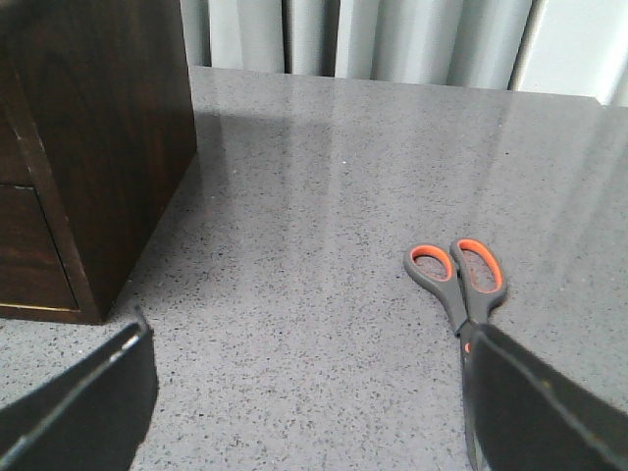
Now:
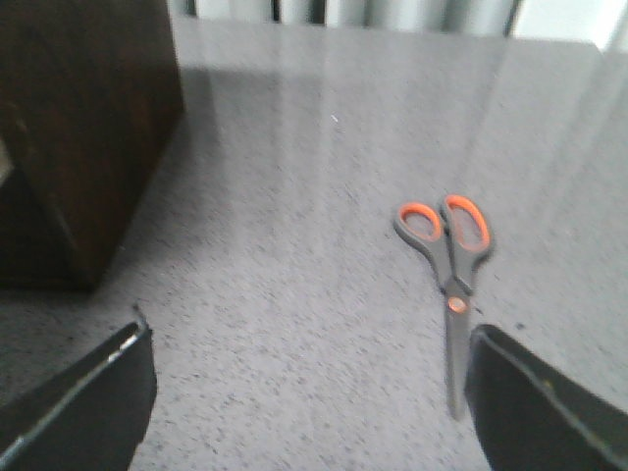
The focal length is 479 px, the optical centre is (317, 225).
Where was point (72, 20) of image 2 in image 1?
[98, 53]
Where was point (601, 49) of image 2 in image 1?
[602, 103]
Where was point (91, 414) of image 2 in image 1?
on the gripper
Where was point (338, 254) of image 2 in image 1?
[348, 294]
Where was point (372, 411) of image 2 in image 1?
[386, 460]
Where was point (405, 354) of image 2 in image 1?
[420, 399]
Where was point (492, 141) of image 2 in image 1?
[500, 188]
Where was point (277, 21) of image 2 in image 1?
[288, 71]
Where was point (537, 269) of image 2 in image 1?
[553, 314]
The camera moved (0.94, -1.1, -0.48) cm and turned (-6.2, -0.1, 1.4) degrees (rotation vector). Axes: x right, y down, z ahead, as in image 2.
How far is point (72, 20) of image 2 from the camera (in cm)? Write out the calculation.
In image 1: (98, 53)
Lens distortion: small
Without the rotation = (98, 53) rotated by (6.2, 0.1, -1.4) degrees = (84, -2)
Shift in y = -2 - 20 = -22 px
Pixels from centre = -2 - 225 = -227 px
Depth = (focal length × move down - pixels from centre × move ahead) / shift = (479 × (-1.1) - (-227) × (-0.48)) / (-22) = (-526.9 - 108.96) / (-22) = -635.86 / (-22) = 28.9 cm
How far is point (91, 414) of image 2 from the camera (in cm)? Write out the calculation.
In image 1: it moves with the camera, so can't triangulate
Depth ≈ 8.5 cm
